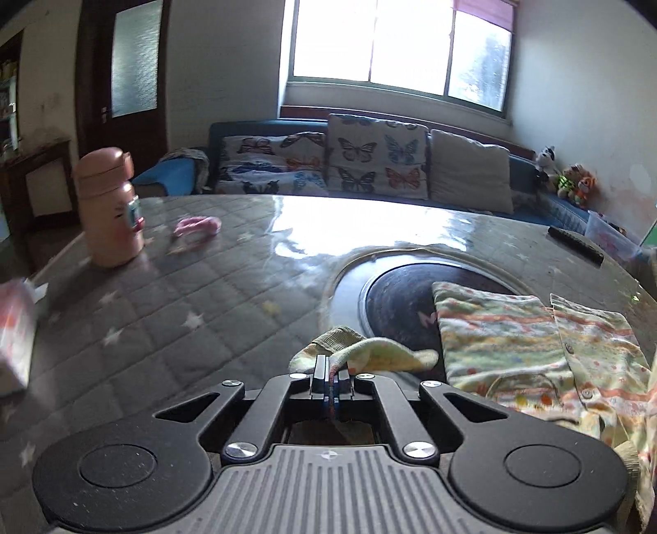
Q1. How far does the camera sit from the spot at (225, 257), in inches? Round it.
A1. 14 in

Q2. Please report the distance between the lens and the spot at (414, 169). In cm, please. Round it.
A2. 165 cm

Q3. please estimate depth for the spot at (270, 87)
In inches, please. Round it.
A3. 62 in

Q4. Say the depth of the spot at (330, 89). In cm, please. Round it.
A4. 206 cm

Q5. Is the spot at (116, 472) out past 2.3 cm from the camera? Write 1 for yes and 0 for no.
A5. 1

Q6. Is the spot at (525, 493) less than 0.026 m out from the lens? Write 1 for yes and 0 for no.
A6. 0

